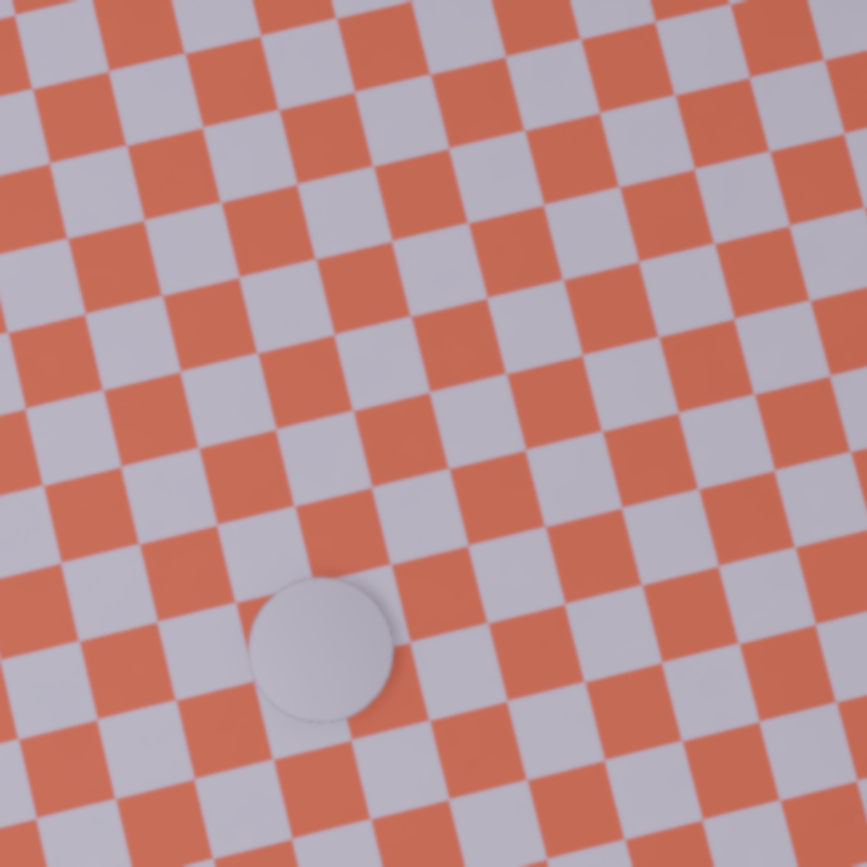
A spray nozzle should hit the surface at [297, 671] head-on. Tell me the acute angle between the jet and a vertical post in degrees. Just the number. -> 0
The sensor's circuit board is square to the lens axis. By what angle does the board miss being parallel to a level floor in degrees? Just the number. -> 7
